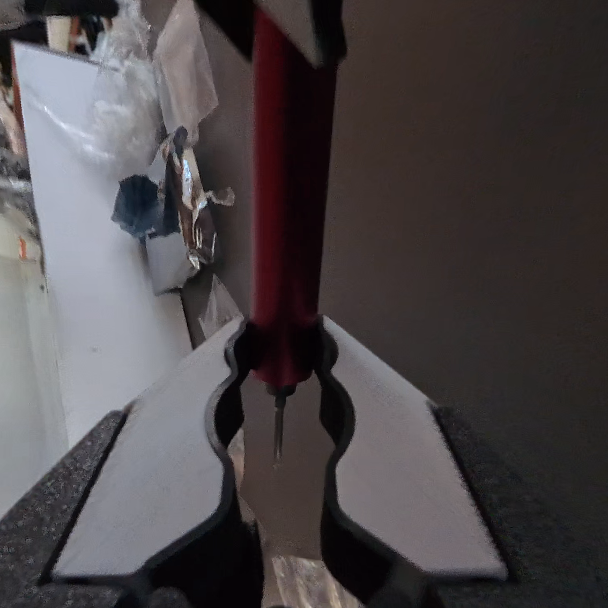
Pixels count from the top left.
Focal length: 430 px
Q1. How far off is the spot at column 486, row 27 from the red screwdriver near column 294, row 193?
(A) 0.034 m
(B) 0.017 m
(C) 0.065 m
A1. C

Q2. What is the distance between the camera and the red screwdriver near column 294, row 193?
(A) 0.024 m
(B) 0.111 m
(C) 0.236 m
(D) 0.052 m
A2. B

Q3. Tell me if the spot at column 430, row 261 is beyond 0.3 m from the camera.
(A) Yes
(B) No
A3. B

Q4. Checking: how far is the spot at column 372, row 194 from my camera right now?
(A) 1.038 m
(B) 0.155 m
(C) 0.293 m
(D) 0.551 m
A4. B

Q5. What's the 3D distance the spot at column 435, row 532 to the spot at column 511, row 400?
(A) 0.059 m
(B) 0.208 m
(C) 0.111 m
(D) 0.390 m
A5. A

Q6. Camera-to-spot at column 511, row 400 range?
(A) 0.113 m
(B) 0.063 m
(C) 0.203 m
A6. A

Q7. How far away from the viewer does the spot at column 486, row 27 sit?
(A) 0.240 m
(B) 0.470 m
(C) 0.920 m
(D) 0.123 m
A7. D

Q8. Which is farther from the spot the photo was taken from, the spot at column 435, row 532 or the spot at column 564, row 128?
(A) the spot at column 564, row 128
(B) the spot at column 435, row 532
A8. A

